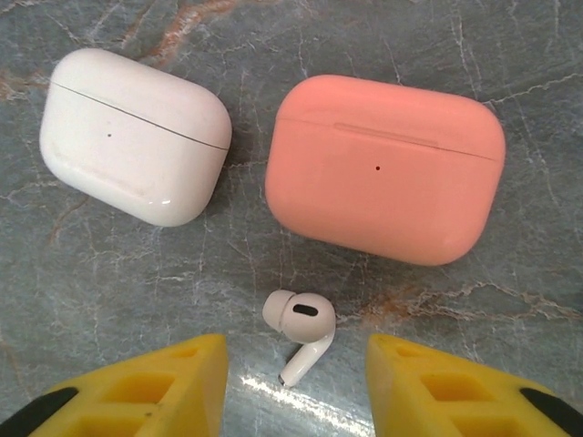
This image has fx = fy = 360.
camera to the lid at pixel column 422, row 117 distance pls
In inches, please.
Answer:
~3.3 inches
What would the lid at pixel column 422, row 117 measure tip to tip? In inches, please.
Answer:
~2.1 inches
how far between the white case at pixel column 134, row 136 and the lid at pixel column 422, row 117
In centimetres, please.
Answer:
~7.8 centimetres
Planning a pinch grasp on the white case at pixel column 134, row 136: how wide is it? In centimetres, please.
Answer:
~5.7 centimetres
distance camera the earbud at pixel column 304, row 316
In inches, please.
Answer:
~4.1 inches
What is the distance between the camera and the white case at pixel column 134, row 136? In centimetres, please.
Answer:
~10.0 centimetres
